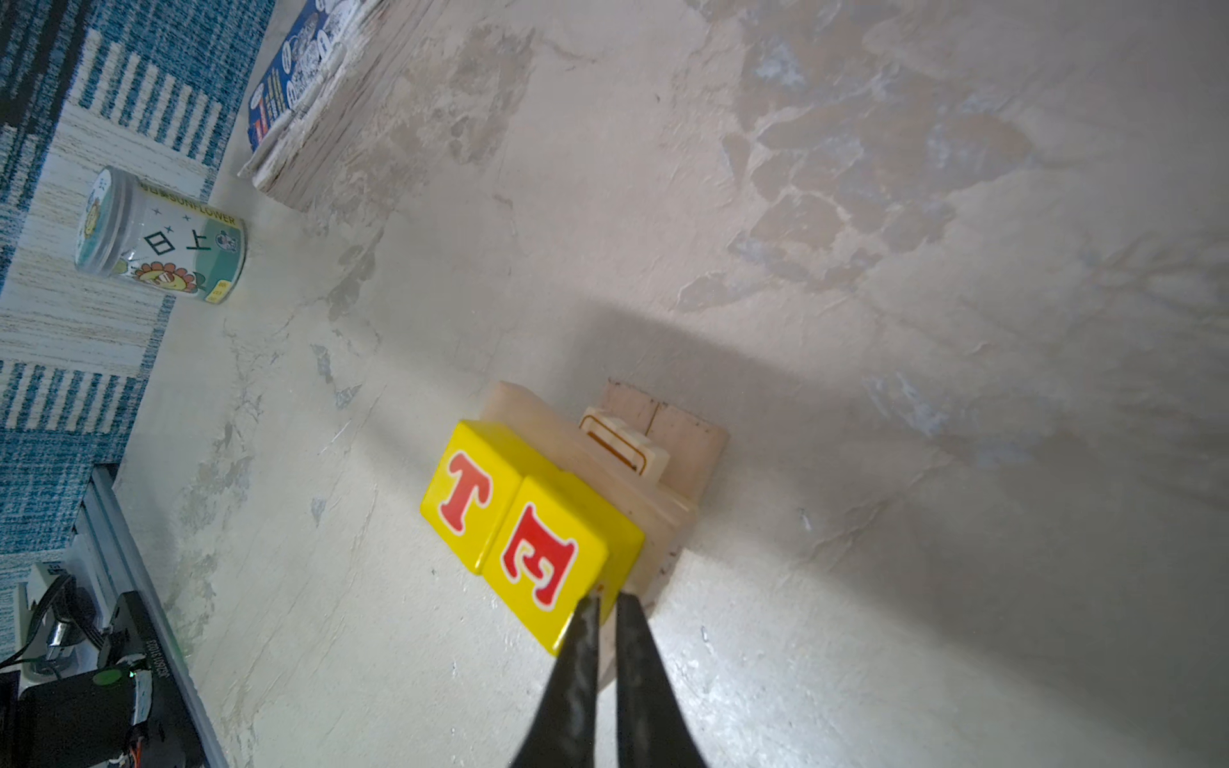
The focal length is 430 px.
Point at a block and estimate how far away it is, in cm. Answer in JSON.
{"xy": [634, 449], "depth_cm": 13.2}
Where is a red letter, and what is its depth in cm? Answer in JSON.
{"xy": [544, 553], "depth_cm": 10.2}
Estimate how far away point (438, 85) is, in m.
0.287
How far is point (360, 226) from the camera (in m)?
0.308
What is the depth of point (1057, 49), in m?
0.131
